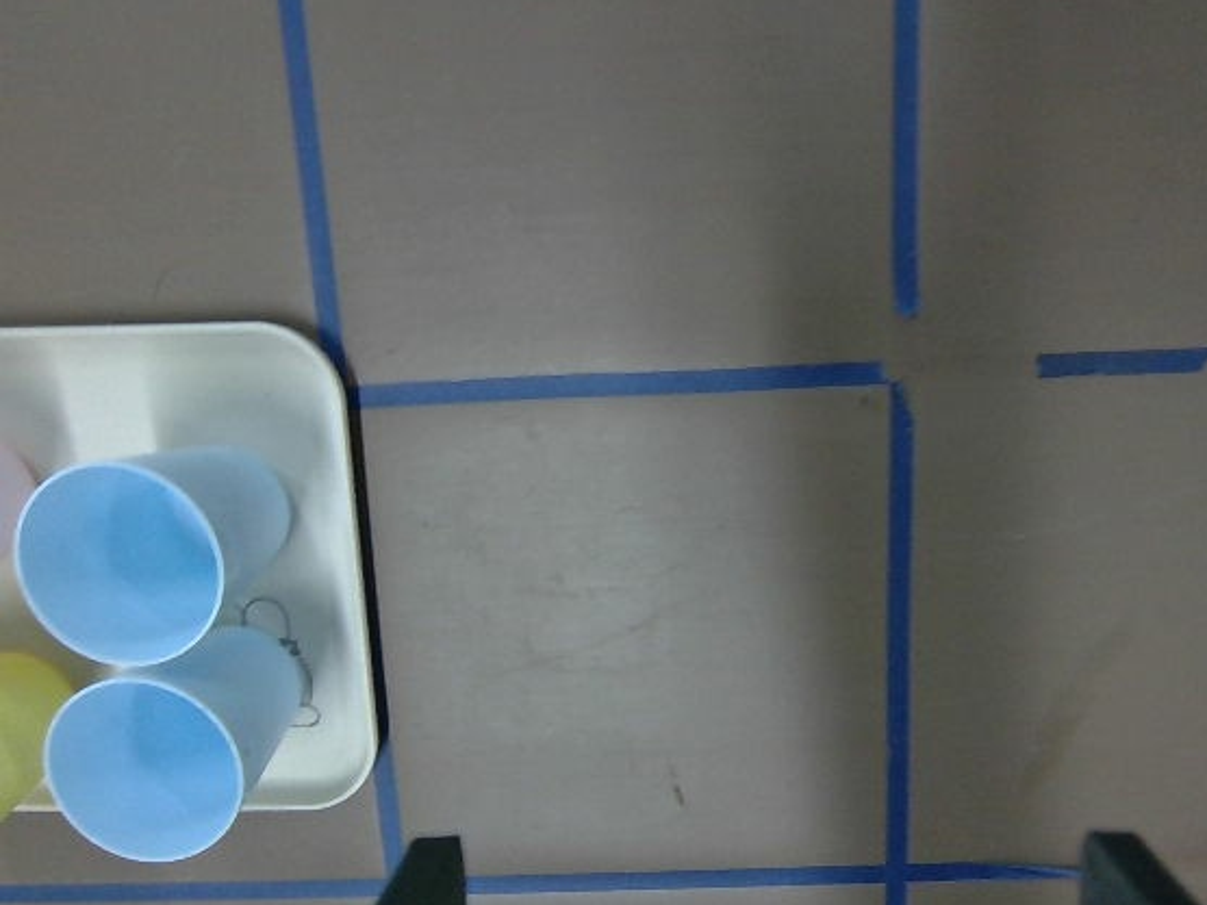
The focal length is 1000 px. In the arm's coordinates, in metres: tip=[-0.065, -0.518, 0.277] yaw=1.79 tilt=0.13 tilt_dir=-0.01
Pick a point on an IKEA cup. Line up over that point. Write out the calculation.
IKEA cup: at (157, 751)
Spot straight below the gripper: (748, 466)
Error right in the image ≈ -0.250 m
Error up in the image ≈ -0.114 m
Image right, in the arm's axes = (cos(yaw), sin(yaw)) = (cos(1.79), sin(1.79)) = (-0.217, 0.976)
Image up, in the arm's axes = (-sin(yaw), cos(yaw)) = (-0.976, -0.217)
Move = error right × image right + error up × image up = -0.250 × (-0.217, 0.976) + (-0.114) × (-0.976, -0.217) = (0.166, -0.219) m
New position = tip + move = (-0.065, -0.518) + (0.166, -0.219) = (0.101, -0.737) m
Distance to move = √(0.166² + (-0.219)²) = 0.275 m
Already lined up (within 0.02 m)? 0.275 ≥ 0.02, so no
